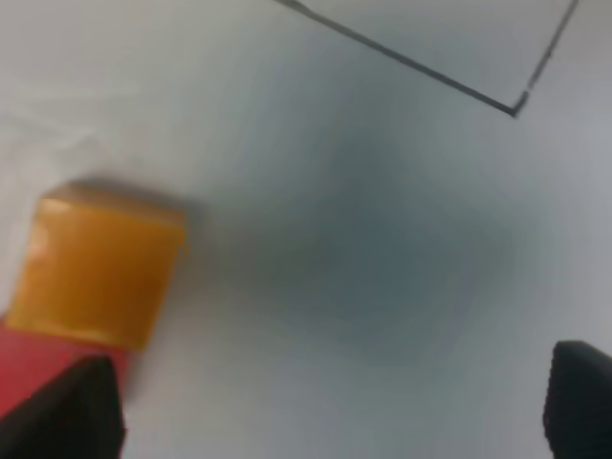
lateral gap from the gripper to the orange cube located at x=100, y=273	61 mm left
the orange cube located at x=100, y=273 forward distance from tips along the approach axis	55 mm
